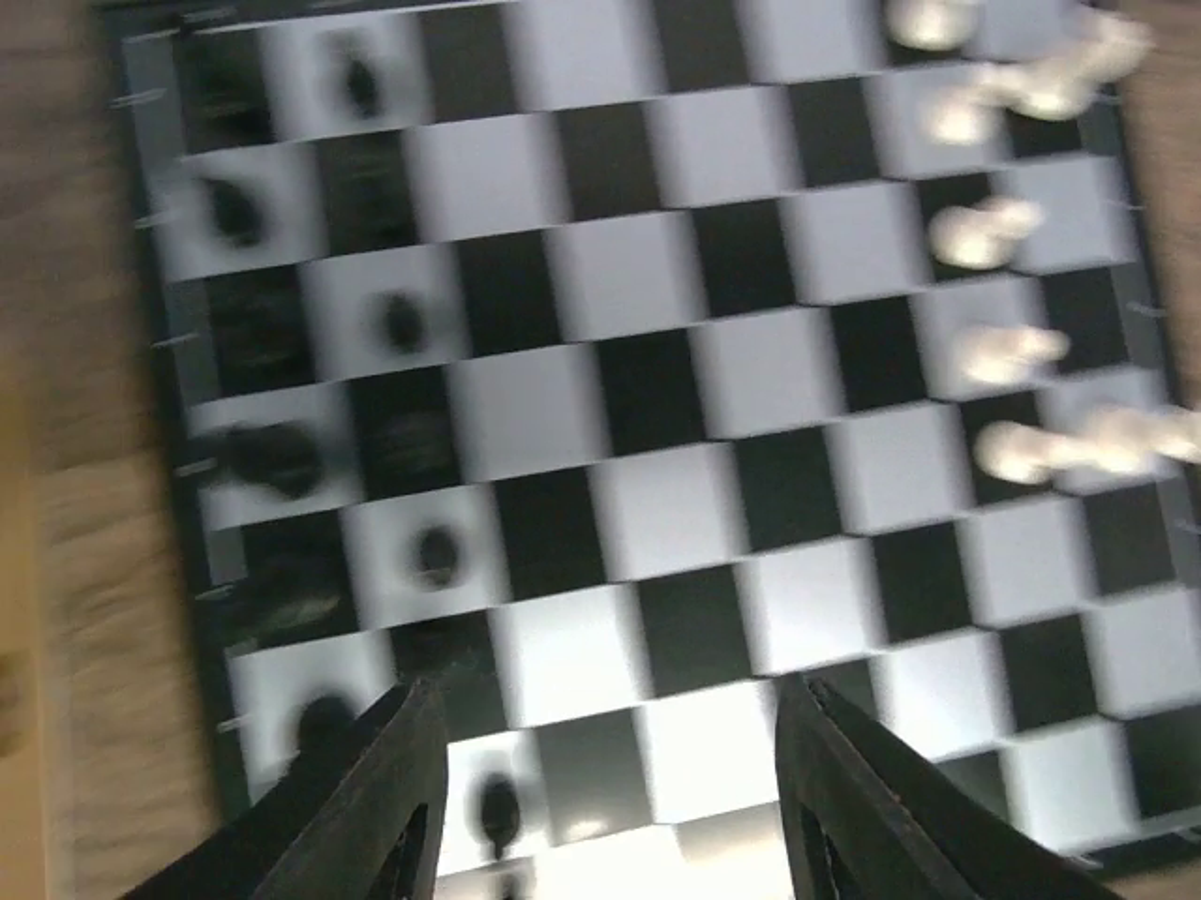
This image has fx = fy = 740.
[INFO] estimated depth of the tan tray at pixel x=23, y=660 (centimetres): 17.8
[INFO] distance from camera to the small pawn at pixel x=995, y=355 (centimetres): 19.9
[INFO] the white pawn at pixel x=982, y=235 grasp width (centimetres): 1.8
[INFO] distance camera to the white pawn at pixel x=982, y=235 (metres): 0.199
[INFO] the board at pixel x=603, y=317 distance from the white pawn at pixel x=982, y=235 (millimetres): 106
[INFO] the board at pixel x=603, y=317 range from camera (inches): 7.6
